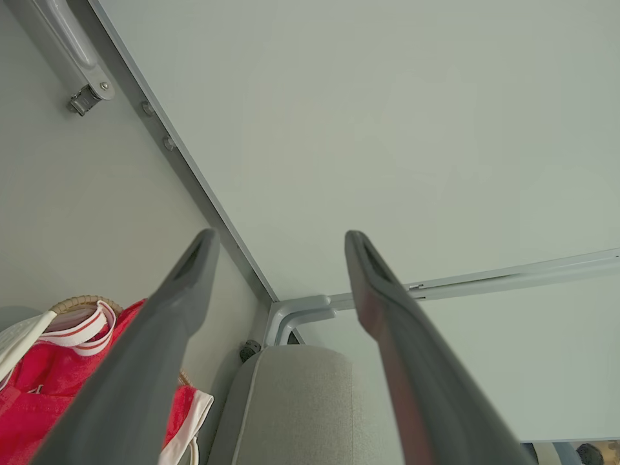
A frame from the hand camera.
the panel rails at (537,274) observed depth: 82.8cm
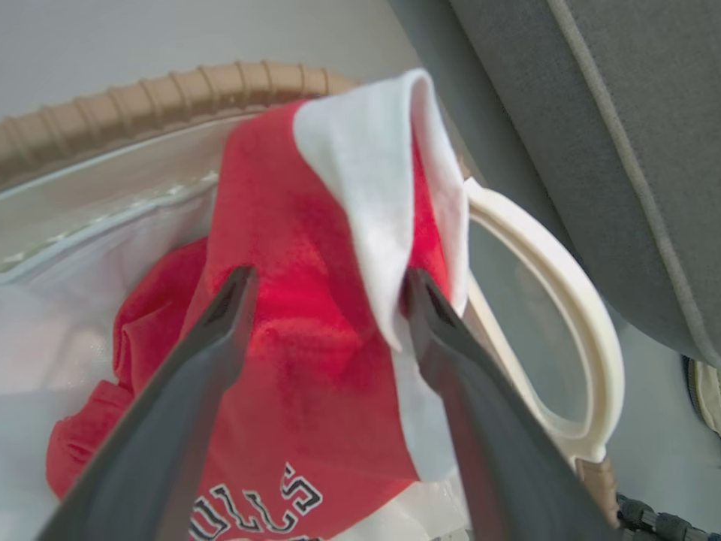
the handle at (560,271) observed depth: 11.9cm
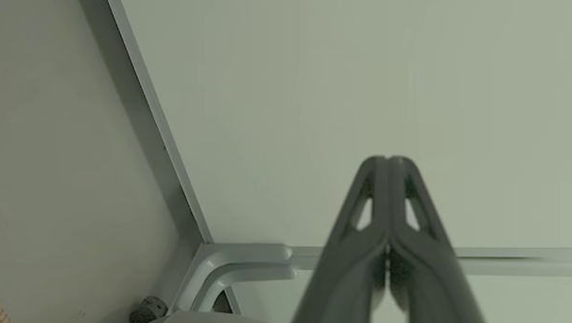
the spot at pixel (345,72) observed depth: 67.6cm
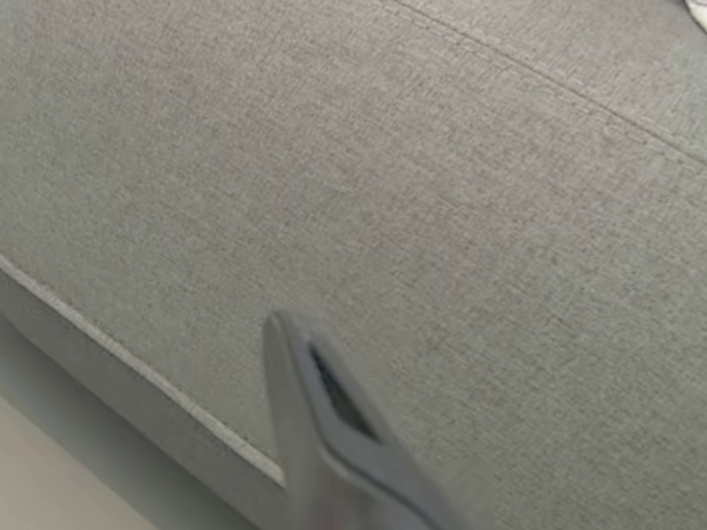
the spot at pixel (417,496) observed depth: 8.0cm
